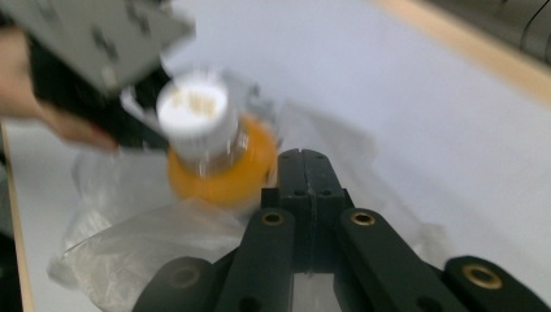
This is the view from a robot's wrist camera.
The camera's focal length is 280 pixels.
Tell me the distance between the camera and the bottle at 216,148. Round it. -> 15 cm or so.
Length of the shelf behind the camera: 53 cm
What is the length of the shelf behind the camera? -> 53 cm
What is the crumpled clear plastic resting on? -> The crumpled clear plastic is on the pale tabletop.
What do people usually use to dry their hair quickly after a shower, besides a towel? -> A hair dryer
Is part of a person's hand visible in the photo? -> Yes, at the left.
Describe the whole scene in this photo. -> A blurry view shows a black gripper reaching over a pale tabletop. Ahead of it are a white-capped container with something orange at its lower part and some crumpled clear plastic. At the upper left, part of a hand can be seen beside a grey and black device.
